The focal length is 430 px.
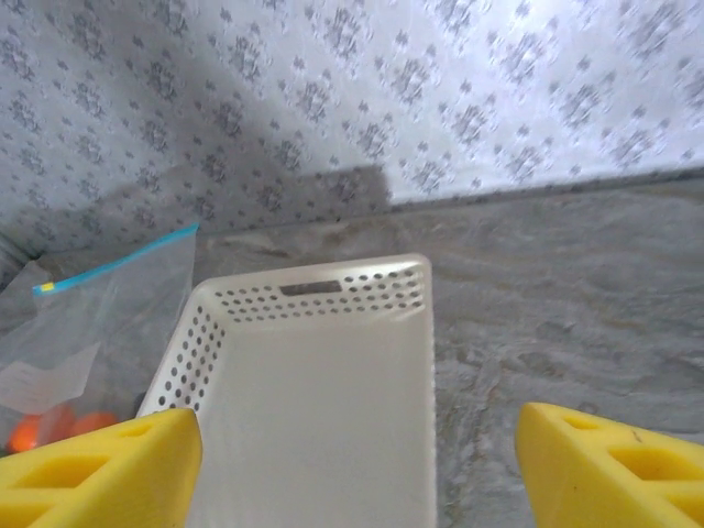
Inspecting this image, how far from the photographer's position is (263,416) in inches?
16.62

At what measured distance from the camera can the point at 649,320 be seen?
0.380 metres

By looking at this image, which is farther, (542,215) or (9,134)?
(9,134)

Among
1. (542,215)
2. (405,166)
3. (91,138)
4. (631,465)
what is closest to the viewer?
(631,465)

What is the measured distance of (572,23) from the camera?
0.402m

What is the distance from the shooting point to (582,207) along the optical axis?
1.614 ft

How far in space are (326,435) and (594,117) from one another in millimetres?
434

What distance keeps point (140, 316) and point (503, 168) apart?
486 millimetres

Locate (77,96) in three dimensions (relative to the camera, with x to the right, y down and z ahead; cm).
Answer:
(-35.5, -21.6, 54.7)

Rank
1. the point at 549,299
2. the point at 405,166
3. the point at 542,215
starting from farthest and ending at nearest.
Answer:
1. the point at 405,166
2. the point at 542,215
3. the point at 549,299

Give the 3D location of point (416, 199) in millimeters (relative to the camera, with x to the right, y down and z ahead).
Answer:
(85, -88, 585)

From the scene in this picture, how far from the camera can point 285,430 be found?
15.98 inches

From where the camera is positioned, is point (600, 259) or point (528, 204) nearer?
point (600, 259)

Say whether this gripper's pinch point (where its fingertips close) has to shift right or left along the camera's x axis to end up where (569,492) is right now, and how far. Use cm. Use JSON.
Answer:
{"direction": "right", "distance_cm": 3.6}

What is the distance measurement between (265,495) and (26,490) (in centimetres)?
35.3

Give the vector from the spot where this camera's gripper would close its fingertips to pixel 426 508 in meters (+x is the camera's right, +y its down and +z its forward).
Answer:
(0.055, 0.153, 0.235)

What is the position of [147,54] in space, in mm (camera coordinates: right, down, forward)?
(-237, -242, 491)

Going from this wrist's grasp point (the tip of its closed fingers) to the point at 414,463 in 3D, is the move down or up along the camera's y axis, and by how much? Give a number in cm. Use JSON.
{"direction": "down", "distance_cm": 12.9}

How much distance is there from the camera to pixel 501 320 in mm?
423

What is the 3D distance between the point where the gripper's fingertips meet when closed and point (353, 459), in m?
0.307

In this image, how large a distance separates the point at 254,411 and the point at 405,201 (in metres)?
0.331

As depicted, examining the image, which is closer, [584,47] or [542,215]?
[584,47]

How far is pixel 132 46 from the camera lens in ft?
1.598

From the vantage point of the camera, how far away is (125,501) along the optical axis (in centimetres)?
6.6

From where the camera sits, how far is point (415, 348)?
0.426 m

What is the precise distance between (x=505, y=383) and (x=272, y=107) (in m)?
0.400

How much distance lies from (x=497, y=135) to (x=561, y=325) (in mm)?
229
